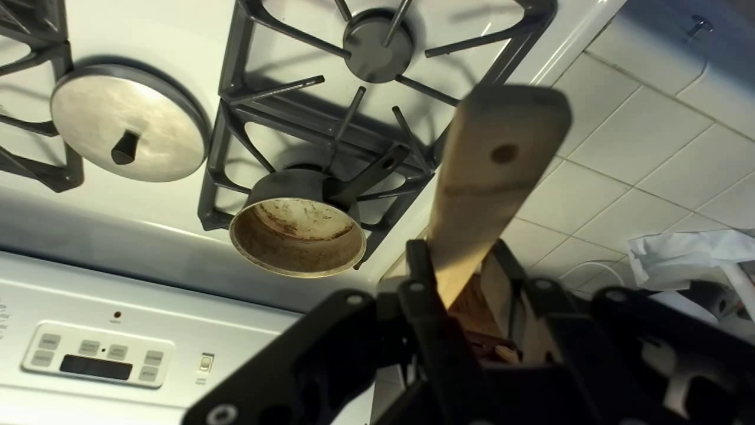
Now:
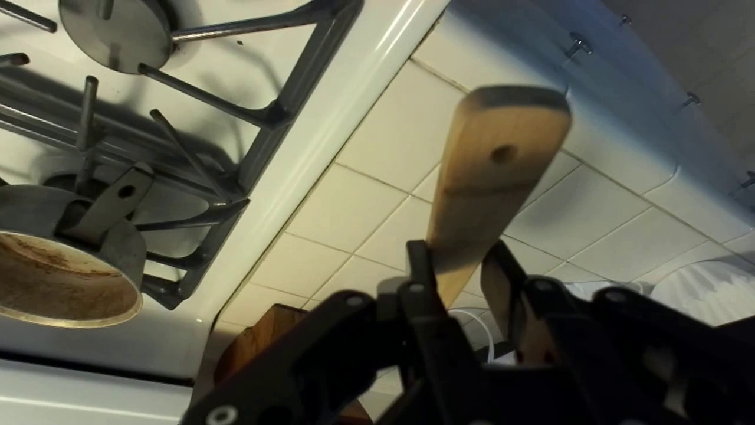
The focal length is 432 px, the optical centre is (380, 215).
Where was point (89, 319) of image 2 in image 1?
[317, 271]
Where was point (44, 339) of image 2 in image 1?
[270, 292]
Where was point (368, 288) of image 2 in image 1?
[515, 245]
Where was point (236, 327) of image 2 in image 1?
hidden
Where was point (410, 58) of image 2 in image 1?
[584, 51]
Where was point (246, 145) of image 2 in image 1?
[439, 130]
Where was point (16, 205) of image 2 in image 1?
[295, 182]
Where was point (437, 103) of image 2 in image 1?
[599, 83]
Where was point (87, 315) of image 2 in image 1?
[314, 269]
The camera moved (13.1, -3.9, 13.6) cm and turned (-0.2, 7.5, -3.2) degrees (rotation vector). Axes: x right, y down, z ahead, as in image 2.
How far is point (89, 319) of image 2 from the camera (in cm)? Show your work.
Match in image 1: (317, 271)
Lens distortion: small
With the camera's turn undone = (317, 271) rotated by (0.2, -7.5, 3.2) degrees = (255, 266)
Disparity in x = 255 − 89 = 166 px
Pixels from centre = 255 − 380 = -125 px
Depth = (focal length × move right − pixels from centre × move ahead) ÷ disparity = (432 × 13.1 − (-125) × 13.6) ÷ 166 = (5659.2 − (-1700)) ÷ 166 = 7359.2 ÷ 166 = 44.3 cm
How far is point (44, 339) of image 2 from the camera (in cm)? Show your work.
Match in image 1: (270, 292)
Lens distortion: small
With the camera's turn undone = (270, 292) rotated by (0.2, -7.5, 3.2) degrees = (203, 286)
Disparity in x = 203 − 44 = 159 px
Pixels from centre = 203 − 380 = -177 px
Depth = (focal length × move right − pixels from centre × move ahead) ÷ disparity = (432 × 13.1 − (-177) × 13.6) ÷ 159 = (5659.2 − (-2407.2)) ÷ 159 = 8066.4 ÷ 159 = 50.7 cm
